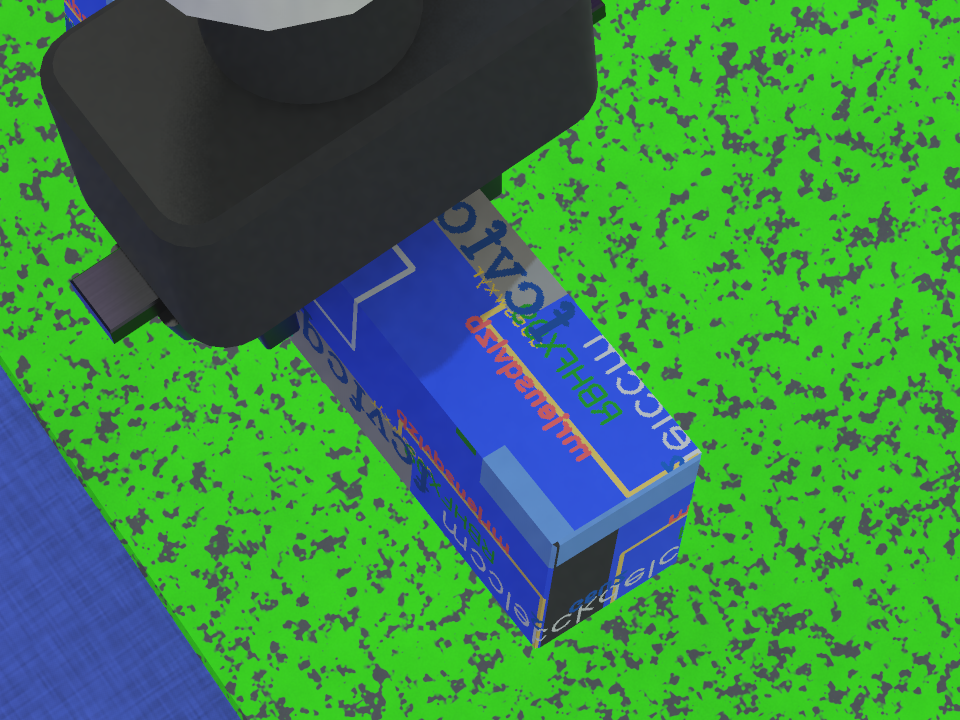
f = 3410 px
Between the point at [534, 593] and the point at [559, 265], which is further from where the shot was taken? The point at [559, 265]
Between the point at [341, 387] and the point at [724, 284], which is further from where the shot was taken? The point at [724, 284]
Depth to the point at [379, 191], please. 69.5 centimetres
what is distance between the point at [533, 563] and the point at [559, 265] 37.2 centimetres
